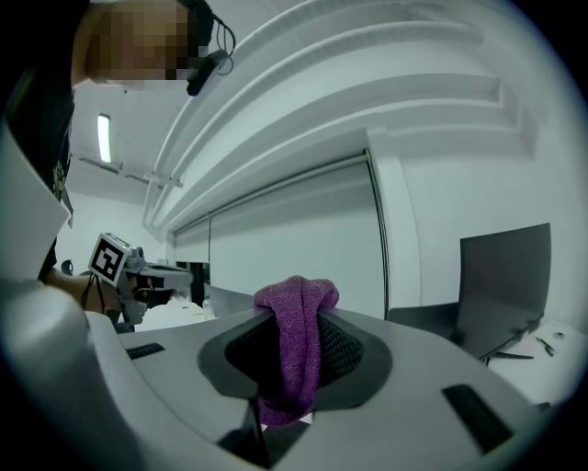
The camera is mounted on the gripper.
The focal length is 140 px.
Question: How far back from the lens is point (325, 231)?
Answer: 808 mm

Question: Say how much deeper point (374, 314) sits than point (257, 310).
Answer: 531 mm

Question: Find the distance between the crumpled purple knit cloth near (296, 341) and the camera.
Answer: 82 mm

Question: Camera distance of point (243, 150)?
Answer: 894 mm

